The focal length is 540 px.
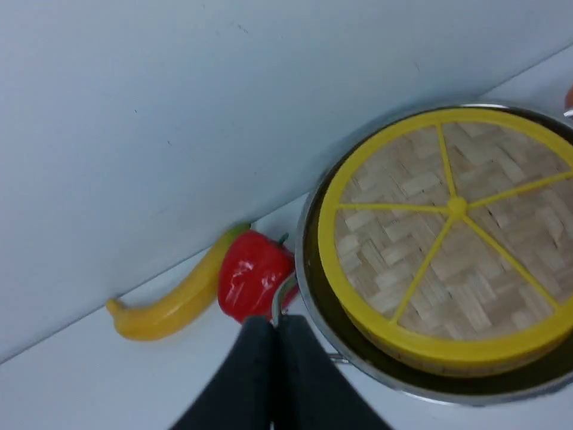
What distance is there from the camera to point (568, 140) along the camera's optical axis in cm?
45.9

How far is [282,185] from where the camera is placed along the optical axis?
0.516 metres

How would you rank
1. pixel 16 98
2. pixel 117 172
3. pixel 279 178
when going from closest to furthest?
pixel 16 98
pixel 117 172
pixel 279 178

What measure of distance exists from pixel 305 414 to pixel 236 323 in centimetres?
47.6

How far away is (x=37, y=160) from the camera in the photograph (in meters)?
0.368

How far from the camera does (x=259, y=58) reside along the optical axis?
37.9 cm

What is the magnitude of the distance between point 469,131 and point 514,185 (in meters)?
0.064

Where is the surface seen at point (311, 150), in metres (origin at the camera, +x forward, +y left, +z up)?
(0.490, -0.023, 0.058)

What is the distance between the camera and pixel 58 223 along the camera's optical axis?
424mm

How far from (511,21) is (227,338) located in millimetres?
386

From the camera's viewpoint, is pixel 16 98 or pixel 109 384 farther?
pixel 109 384

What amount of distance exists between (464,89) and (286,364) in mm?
472

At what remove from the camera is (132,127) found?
37.9cm

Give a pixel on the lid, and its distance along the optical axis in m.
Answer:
[462,227], 0.410 m

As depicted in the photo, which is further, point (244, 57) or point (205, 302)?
point (205, 302)

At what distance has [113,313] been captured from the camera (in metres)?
0.563

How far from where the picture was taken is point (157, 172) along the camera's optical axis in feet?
1.391

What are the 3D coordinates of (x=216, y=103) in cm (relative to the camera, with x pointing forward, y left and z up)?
(39.4, 5.1, 8.2)
